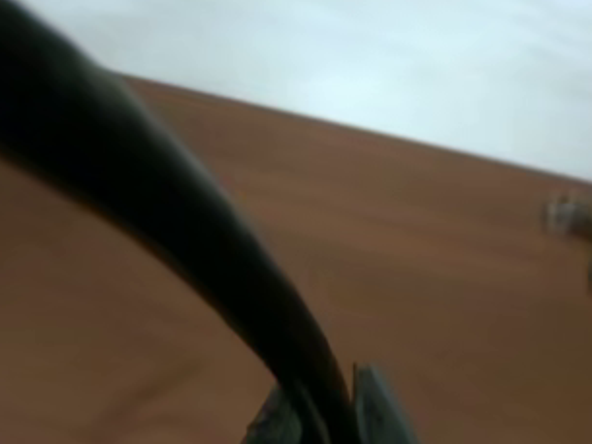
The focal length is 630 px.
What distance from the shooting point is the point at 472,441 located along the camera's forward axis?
20.08 inches

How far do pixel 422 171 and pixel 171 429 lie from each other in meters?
0.346

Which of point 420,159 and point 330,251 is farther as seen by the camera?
point 420,159

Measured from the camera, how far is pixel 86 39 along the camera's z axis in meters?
0.705

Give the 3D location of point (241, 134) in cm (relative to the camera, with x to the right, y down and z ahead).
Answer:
(-5.8, -9.6, 68.7)

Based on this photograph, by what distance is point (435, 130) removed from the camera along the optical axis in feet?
2.158

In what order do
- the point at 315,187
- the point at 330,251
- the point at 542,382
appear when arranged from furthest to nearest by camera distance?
the point at 315,187
the point at 330,251
the point at 542,382

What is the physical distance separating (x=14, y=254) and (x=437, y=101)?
434 mm

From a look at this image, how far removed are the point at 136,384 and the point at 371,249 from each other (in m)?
0.241

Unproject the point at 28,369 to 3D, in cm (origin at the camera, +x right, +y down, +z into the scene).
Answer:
(-22.3, 12.2, 55.0)

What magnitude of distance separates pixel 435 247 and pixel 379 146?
0.440 feet

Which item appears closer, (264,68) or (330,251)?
(330,251)

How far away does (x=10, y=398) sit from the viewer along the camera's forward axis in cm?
53.7

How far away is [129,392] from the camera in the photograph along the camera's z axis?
0.538m

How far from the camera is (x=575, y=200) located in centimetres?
63.6

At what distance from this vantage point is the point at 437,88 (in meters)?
0.608

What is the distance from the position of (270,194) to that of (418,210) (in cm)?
15.0

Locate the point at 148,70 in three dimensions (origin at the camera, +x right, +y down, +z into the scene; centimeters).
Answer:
(-16.6, -17.3, 71.7)

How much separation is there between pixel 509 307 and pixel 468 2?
0.902 feet

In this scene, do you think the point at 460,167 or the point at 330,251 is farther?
the point at 460,167

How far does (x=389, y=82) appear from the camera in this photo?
61.9cm

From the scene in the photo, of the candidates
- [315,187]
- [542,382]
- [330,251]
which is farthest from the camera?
[315,187]

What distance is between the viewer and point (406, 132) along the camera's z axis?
673 mm
